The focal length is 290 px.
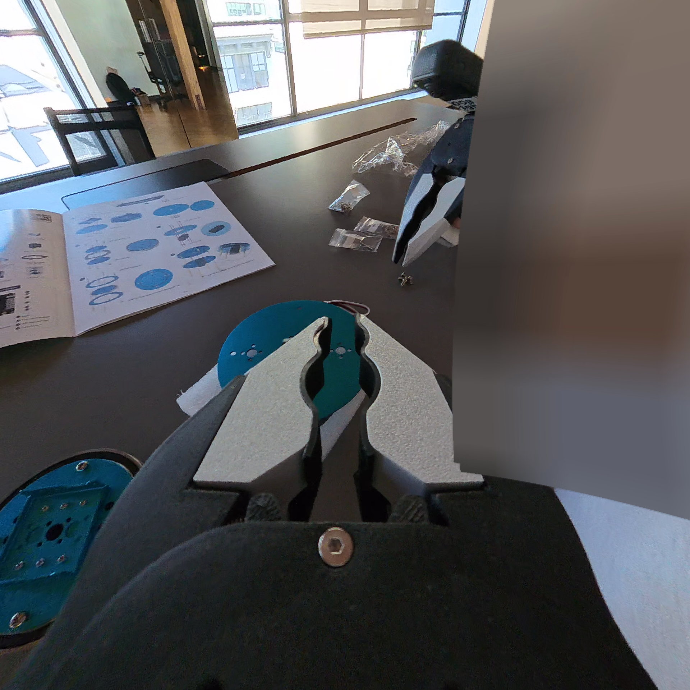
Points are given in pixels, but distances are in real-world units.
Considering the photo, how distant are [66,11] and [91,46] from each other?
0.182 metres

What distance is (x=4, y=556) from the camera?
0.153m

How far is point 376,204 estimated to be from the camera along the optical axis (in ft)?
1.488

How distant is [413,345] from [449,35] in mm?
6932

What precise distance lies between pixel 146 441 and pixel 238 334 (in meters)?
0.102

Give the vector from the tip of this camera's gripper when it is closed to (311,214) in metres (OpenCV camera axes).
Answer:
(-0.050, -0.181, 0.281)

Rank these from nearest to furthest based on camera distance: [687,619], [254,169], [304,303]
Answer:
[687,619]
[304,303]
[254,169]

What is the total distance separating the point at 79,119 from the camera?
157.8 cm

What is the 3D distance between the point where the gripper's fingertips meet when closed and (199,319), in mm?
204

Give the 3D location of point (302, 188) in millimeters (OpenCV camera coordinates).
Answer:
(-72, -264, 489)

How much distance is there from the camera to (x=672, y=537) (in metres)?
0.145

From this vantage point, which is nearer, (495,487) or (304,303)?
(495,487)

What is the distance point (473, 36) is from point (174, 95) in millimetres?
5134

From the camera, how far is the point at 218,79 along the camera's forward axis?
2.425 m

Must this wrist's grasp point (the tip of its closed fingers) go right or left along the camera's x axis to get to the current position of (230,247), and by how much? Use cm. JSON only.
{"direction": "left", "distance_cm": 14.9}

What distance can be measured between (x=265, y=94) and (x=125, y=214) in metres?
4.077

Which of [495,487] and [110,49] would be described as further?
[110,49]

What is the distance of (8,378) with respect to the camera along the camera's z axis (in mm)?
247

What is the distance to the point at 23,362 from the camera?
10.17 inches

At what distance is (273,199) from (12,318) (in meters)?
0.346

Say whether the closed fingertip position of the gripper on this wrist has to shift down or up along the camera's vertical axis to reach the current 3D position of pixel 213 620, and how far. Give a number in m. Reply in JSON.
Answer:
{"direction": "down", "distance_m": 0.055}

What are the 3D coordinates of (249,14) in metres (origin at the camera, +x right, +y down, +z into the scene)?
(-0.949, -3.274, 2.868)

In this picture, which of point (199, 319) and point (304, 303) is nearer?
point (304, 303)

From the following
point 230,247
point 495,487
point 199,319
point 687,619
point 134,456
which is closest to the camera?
point 495,487

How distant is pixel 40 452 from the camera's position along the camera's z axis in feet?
0.682

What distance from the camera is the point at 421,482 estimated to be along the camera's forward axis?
0.064m

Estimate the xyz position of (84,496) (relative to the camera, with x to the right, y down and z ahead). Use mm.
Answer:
(-154, 90, 172)
